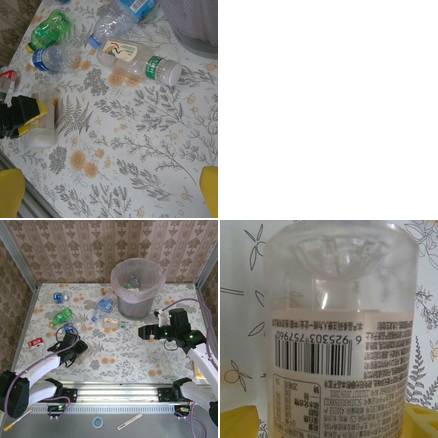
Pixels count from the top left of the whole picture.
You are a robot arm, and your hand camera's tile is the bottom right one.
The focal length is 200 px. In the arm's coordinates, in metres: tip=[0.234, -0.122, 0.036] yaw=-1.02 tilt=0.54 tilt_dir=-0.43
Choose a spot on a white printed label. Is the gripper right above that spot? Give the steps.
White printed label: at (340, 361)
Spot straight below the gripper: (325, 413)
Gap right in the picture ≈ -0.009 m (measured parallel to the ground, though from here the point appears right of the landing spot)
Gap up in the picture ≈ 0.034 m
Picture right, in the arm's axes = (cos(yaw), sin(yaw)) = (cos(-1.02), sin(-1.02)) = (0.523, -0.852)
Picture up, in the arm's axes = (-sin(yaw), cos(yaw)) = (0.852, 0.523)
Move = gap right × picture right + gap up × picture up = -0.009 × (0.523, -0.852) + 0.034 × (0.852, 0.523) = (0.024, 0.025) m
Goal = tip + move = (0.234, -0.122) + (0.024, 0.025) = (0.258, -0.097) m
Distance to move = √(0.024² + 0.025²) = 0.035 m
Lined up (within 0.02 m)? 0.035 ≥ 0.02, so no
